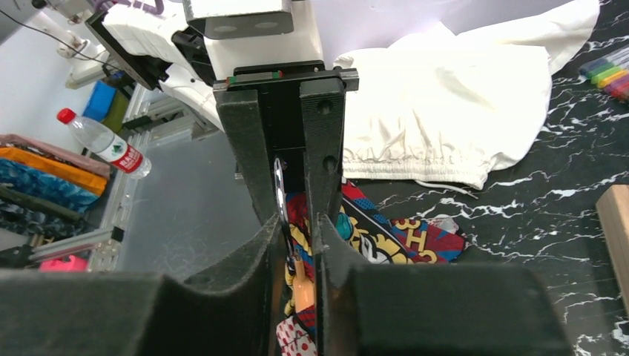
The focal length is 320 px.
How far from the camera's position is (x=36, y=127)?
2073 mm

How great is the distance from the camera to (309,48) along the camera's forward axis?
164 millimetres

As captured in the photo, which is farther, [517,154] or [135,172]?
[135,172]

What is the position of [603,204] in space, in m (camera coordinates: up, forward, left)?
(-0.031, 0.424, -0.384)

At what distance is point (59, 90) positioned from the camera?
7.332 feet

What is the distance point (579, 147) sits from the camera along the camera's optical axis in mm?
493

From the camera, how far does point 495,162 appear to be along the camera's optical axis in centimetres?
50.6

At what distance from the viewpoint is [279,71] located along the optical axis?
0.170 m

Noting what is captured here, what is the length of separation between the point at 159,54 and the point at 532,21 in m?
0.603

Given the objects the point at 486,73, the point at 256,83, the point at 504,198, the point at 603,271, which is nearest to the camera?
the point at 256,83

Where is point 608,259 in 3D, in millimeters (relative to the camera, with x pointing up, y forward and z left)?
(-100, 409, -377)

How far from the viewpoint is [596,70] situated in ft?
1.766

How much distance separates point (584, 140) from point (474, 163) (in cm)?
17.4

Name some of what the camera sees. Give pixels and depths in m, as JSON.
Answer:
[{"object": "hook", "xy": [280, 185], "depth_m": 0.181}]

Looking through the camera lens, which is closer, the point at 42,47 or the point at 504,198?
the point at 504,198

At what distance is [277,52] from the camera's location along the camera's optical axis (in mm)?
165

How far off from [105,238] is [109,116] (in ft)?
6.517

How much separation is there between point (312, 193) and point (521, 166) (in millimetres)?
467
